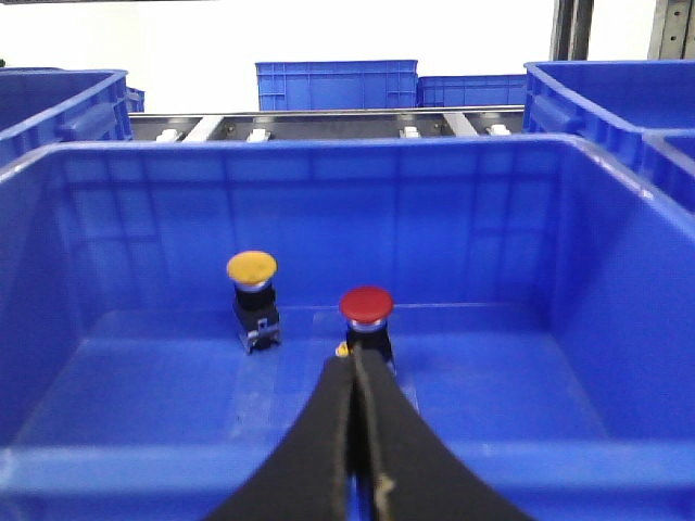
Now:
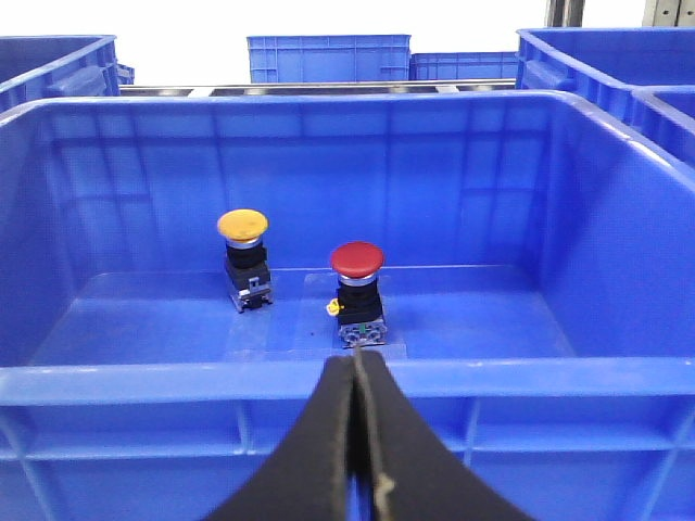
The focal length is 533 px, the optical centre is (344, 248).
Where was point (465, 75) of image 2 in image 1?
[472, 100]
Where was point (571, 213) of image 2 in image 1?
[582, 257]
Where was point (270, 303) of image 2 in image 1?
[279, 343]
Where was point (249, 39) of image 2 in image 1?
[257, 65]
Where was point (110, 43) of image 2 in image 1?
[121, 79]
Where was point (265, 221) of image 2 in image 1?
[274, 264]
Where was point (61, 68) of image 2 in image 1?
[73, 107]
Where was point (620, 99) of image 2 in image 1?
[630, 141]
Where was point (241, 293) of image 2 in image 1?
[250, 334]
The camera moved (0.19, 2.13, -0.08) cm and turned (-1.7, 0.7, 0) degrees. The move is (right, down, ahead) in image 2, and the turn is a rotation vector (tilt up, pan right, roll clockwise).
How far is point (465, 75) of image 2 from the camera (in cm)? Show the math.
Same point in image 1: (472, 100)
Lens distortion: small
Without the rotation = (472, 100) rotated by (1.7, -0.7, 0) degrees = (466, 83)
Disparity in y = 83 - 75 = 8 px, too small to triangulate
Estimated depth: about 176.0 cm
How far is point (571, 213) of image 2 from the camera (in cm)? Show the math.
Same point in image 1: (582, 257)
Lens distortion: small
Without the rotation = (582, 257) rotated by (1.7, -0.7, 0) degrees = (574, 241)
Disparity in y = 241 - 213 = 28 px
Pixels from centre = 241 - 248 = -7 px
Depth = (focal length * move down - pixels from centre * move ahead) / disparity = (533 * 2.13 - (-7) * (-0.08)) / 28 = (1135.29 - 0.56) / 28 = 1134.73 / 28 = 40.5 cm
